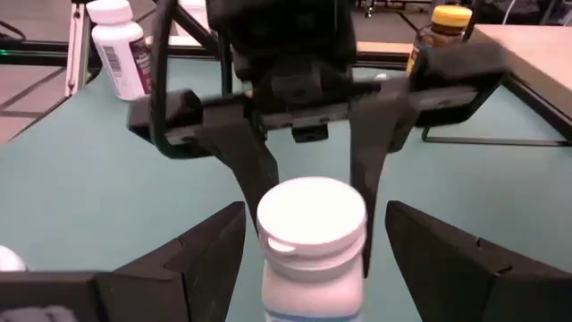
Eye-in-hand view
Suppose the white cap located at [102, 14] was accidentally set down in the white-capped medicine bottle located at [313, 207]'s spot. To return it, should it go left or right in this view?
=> left
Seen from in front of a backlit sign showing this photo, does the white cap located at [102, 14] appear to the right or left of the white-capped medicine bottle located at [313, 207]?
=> left
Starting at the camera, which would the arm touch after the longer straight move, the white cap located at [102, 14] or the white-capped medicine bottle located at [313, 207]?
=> the white cap
